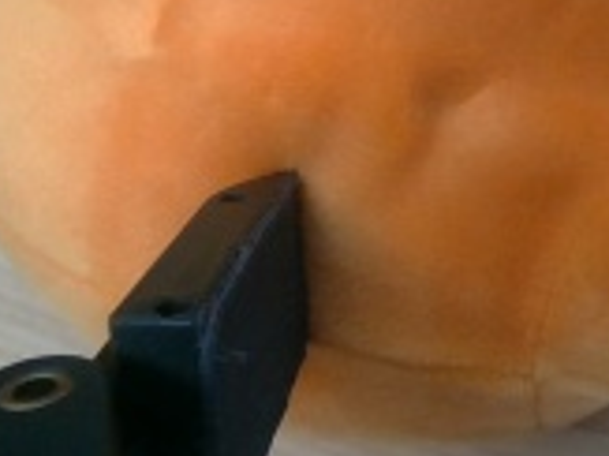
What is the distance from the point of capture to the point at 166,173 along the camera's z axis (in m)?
0.10

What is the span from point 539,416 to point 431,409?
20mm

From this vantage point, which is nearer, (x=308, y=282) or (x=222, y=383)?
(x=222, y=383)

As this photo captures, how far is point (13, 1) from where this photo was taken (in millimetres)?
112

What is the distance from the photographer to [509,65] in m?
0.09

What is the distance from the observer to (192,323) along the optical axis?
0.07 metres

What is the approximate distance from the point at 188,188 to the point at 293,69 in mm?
19

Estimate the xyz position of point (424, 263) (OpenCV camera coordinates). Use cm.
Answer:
(1.4, 0.4, 9.5)

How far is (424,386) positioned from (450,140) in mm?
33

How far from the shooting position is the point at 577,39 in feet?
0.29

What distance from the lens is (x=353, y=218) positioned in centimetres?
9.7

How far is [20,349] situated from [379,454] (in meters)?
0.09

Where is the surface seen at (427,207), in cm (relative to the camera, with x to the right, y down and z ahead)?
(1.5, -0.2, 9.4)

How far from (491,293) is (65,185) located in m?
0.05

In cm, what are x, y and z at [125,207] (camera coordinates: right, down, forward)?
(-2.1, -0.3, 10.3)

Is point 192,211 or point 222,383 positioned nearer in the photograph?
point 222,383

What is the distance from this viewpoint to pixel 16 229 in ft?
0.38

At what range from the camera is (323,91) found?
0.09 meters

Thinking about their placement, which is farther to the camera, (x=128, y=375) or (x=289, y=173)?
(x=289, y=173)

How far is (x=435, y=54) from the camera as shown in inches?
3.54
